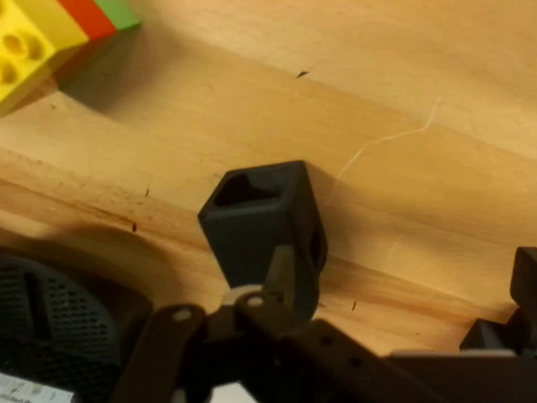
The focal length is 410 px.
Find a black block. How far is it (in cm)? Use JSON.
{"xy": [259, 216], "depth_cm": 17.8}
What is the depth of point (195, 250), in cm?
25.7
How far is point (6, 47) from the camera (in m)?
0.133
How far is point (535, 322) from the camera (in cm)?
14.4
